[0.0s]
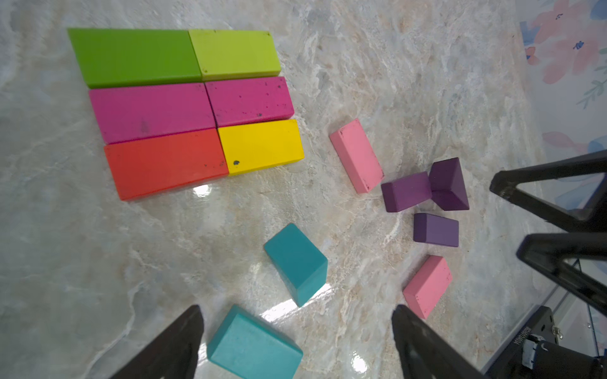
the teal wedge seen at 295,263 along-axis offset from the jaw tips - 0.053 m
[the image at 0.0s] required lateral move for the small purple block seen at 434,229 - Right
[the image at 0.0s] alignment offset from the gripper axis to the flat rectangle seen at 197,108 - Left: 0.065 m and up: 0.072 m
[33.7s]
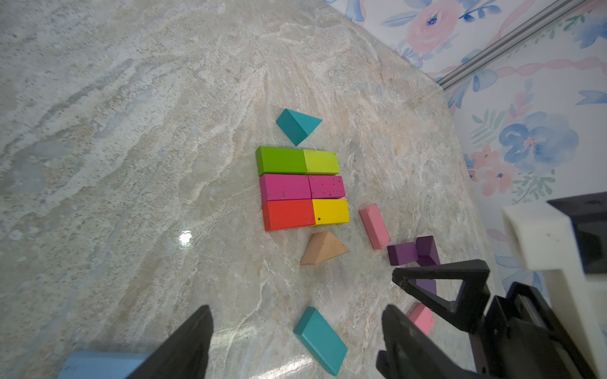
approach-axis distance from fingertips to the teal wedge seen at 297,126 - 0.210 m
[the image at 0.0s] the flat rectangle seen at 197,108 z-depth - 0.137 m
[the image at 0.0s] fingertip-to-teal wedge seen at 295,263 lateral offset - Left: 0.002 m
